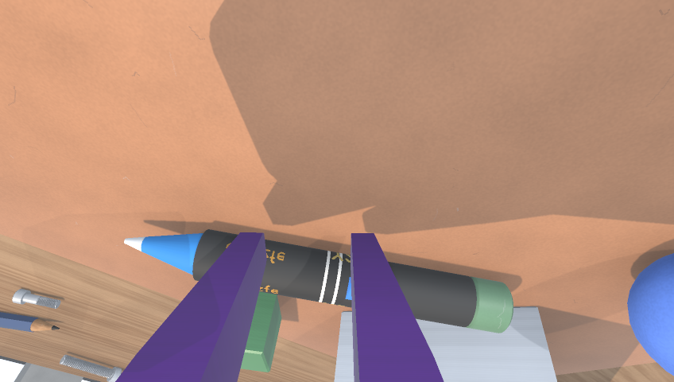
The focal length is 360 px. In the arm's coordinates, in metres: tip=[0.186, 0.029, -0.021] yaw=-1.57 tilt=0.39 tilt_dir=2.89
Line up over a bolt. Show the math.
Bolt: at (34, 298)
Going straight down, the gripper lands at: (313, 218)
Offset right in the image ≈ -0.163 m
Offset up in the image ≈ -0.095 m
Image right, in the arm's axes = (cos(yaw), sin(yaw)) = (cos(-1.57), sin(-1.57)) = (0.001, -1.000)
Image up, in the arm's axes = (-sin(yaw), cos(yaw)) = (1.000, 0.001)
Move = offset right × image right + offset up × image up = -0.163 × (0.001, -1.000) + (-0.095) × (1.000, 0.001) = (-0.095, 0.163) m
Target = tip + move = (0.186, 0.029) + (-0.095, 0.163) = (0.091, 0.192) m
Distance to move = √((-0.095)² + 0.163²) = 0.189 m
Lined up before the move (within 0.02 m)? 0.189 ≥ 0.02, so no
